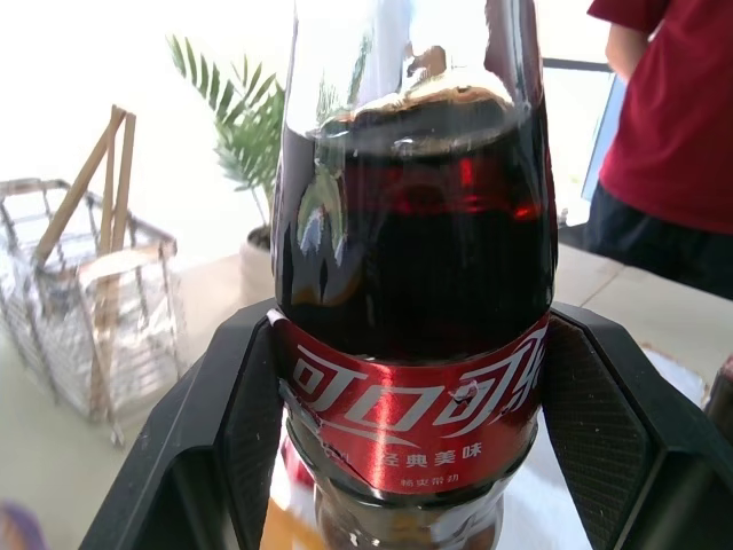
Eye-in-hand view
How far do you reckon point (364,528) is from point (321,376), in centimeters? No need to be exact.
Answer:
4 centimeters
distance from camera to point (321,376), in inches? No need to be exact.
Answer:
3 inches
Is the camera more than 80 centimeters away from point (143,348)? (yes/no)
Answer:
No
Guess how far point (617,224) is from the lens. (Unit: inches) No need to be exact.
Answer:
35 inches
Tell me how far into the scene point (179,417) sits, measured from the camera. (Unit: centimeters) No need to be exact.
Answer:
6 centimeters
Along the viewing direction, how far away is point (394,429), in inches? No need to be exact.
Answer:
3 inches
